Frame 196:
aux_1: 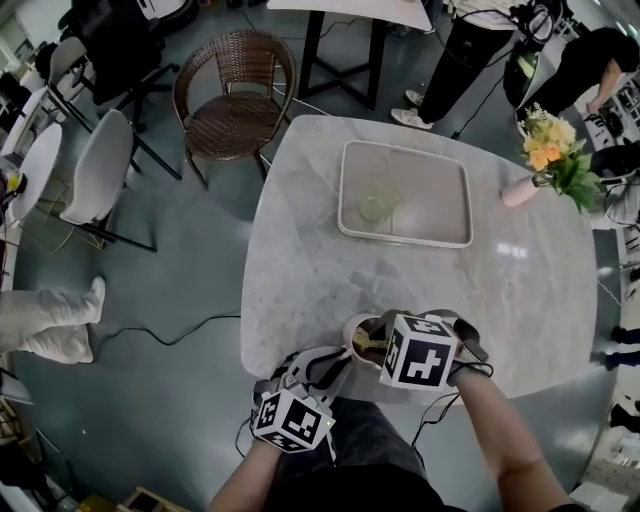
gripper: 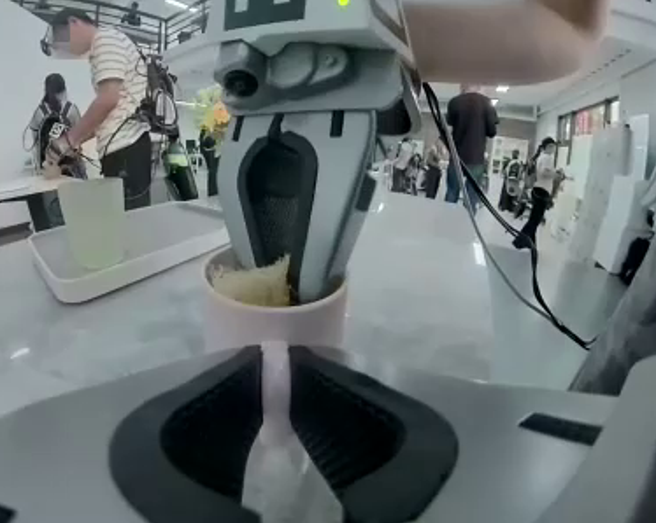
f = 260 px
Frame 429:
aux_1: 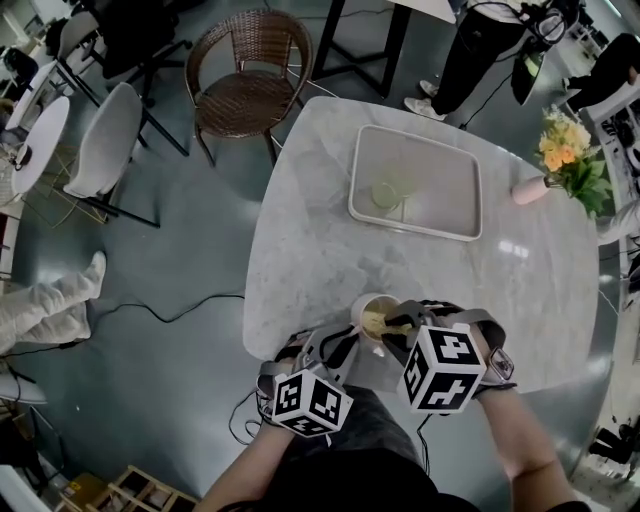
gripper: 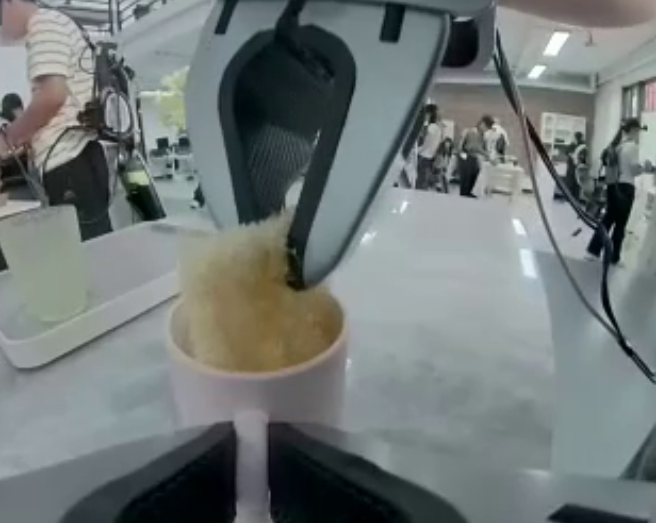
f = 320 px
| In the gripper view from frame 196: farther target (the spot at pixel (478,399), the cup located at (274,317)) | The spot at pixel (478,399) |
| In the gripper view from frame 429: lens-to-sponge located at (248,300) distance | 10.6 centimetres |
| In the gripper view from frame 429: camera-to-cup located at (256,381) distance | 11.1 centimetres |
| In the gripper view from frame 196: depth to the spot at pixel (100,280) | 21.7 centimetres |
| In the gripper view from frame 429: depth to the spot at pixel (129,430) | 16.3 centimetres |
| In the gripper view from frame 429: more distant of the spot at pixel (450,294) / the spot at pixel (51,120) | The spot at pixel (51,120) |
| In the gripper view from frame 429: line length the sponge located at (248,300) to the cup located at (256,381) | 3.1 centimetres |
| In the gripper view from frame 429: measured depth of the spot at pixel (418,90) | 9.2 centimetres |
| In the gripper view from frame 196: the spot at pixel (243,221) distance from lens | 13.9 centimetres |
